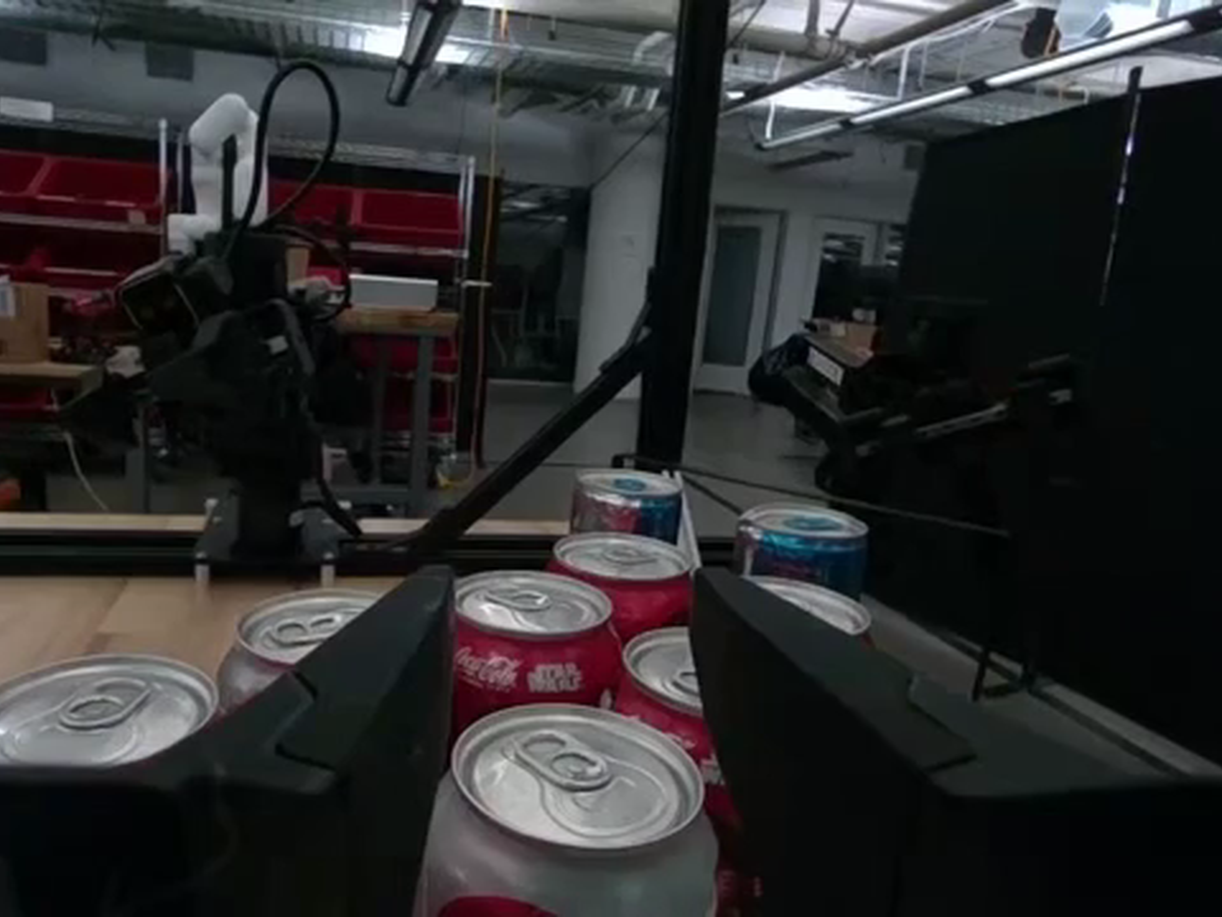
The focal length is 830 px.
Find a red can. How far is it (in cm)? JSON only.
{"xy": [632, 564], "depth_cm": 32.2}
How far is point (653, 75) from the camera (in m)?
5.111
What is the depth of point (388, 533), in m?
0.838
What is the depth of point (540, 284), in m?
5.337
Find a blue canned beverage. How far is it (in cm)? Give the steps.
Location: (800, 543)
Opposite edges: (736, 530), (863, 558)
Span in the image = √((863 - 736)² + (558 - 530)²) = 130 px
Physical span ≈ 5.2 cm
Depth = focal length · physical span / span in the image = 830 · 5.2 / 130 = 33.2 cm
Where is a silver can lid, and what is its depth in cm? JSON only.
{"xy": [95, 711], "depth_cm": 19.1}
